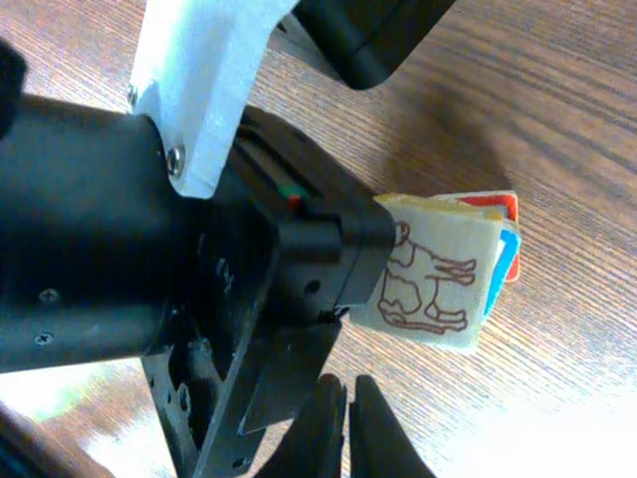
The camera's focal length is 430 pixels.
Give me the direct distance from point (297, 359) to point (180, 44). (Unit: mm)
68 millimeters.

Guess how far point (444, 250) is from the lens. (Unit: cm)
10.7 centimeters.

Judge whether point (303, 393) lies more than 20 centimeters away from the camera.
No.

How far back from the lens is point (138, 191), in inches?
3.4 inches.

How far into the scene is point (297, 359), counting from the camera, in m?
0.088 meters.

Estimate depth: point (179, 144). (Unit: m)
0.087 meters.

